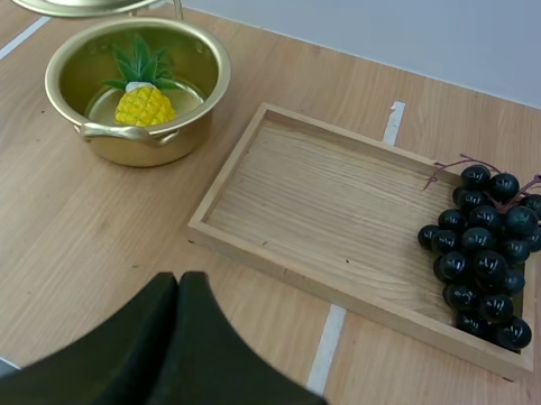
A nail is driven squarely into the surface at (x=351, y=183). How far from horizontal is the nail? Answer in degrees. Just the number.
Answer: 89
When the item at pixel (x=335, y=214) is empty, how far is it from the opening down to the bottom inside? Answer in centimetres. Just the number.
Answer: 1.6
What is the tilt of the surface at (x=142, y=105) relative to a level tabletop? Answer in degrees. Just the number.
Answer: 9
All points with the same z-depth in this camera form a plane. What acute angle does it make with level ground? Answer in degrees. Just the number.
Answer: 34
